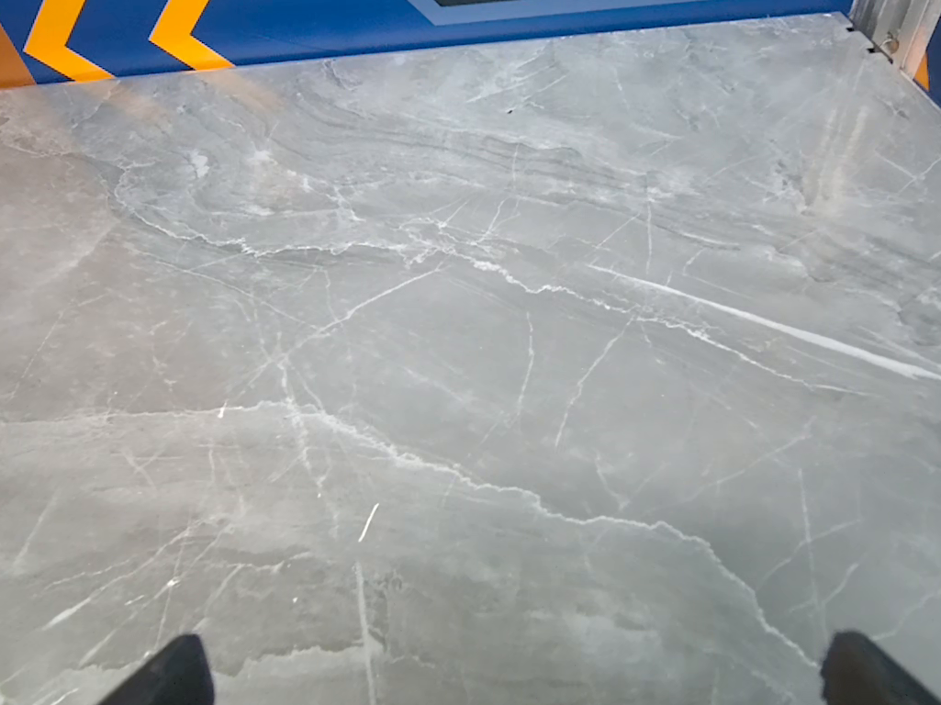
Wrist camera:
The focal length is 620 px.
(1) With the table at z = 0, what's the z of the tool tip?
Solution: The drop is 7.5 cm.
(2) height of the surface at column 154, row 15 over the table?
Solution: Its height is 1.7 cm.
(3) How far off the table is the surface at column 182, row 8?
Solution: It's 2.0 cm up.
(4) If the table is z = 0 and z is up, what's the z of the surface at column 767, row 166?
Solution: Its height is 0.0 cm.
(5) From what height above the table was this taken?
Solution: The camera is at 17.8 cm.
